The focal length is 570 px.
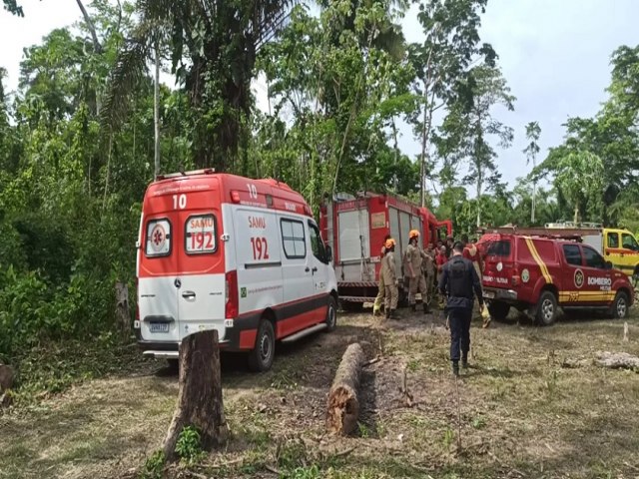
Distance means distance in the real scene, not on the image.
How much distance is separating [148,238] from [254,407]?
2.92 metres

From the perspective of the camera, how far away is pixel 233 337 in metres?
7.14

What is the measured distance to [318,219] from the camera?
1451cm

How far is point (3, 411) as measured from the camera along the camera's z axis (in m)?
6.38

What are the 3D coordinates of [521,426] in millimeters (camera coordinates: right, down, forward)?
(2002, 1853, 5633)

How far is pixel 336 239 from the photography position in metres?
13.7

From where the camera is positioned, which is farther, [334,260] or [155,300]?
[334,260]

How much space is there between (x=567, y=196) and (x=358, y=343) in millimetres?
33992

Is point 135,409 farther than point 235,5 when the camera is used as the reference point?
No

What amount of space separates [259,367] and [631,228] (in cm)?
3273

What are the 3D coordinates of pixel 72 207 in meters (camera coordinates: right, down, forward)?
(-5.41, -0.71, 12.46)

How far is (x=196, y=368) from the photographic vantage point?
5051 millimetres

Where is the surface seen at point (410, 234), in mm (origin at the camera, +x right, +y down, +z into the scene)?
(2126, -128, 13242)

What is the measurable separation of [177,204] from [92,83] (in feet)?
38.6

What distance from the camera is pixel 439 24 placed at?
30.7m

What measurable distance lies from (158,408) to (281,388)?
1476 mm

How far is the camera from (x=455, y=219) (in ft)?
123

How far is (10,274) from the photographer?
8867mm

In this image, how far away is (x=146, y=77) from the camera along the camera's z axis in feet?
37.3

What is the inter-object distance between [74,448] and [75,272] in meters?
5.97

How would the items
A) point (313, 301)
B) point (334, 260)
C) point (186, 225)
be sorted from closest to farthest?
point (186, 225) → point (313, 301) → point (334, 260)

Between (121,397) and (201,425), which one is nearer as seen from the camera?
(201,425)

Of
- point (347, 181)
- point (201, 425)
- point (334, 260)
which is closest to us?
point (201, 425)
